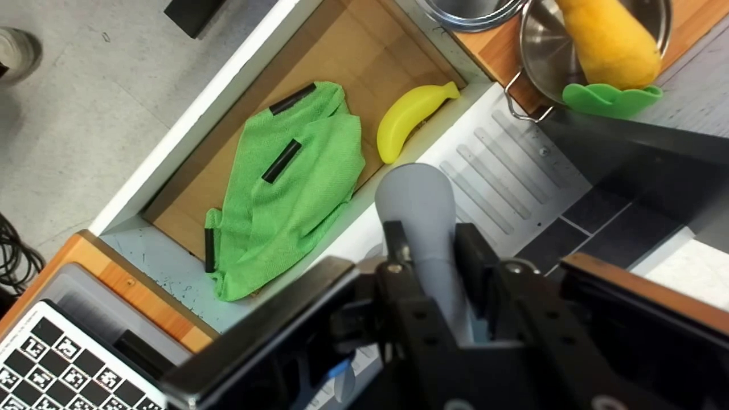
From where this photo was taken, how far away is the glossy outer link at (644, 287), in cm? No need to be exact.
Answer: 12 cm
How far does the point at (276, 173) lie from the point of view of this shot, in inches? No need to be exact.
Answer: 16 in
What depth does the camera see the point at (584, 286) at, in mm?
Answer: 118 mm
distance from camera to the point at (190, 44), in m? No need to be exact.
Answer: 0.85 m
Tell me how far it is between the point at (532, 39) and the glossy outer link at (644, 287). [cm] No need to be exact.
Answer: 24 cm
